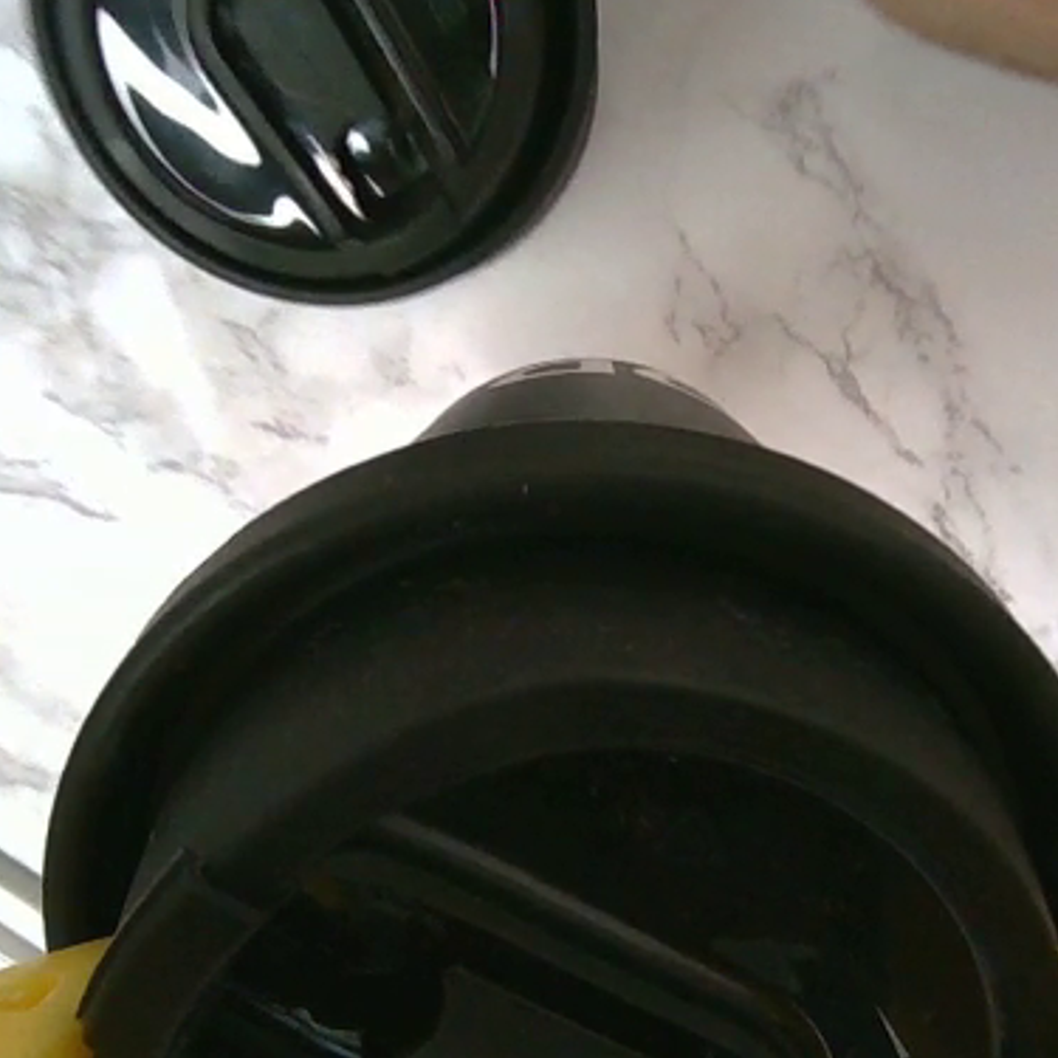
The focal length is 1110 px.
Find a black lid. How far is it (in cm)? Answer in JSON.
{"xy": [331, 88], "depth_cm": 16.6}
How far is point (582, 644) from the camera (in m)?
0.069
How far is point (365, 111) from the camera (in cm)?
16.8
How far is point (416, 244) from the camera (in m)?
0.177
